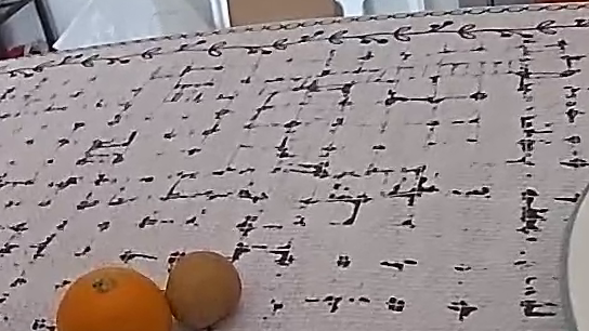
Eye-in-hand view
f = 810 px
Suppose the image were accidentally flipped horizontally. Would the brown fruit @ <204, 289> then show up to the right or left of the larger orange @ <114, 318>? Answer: left
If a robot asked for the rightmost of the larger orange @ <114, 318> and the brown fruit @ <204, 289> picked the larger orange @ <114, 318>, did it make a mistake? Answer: yes
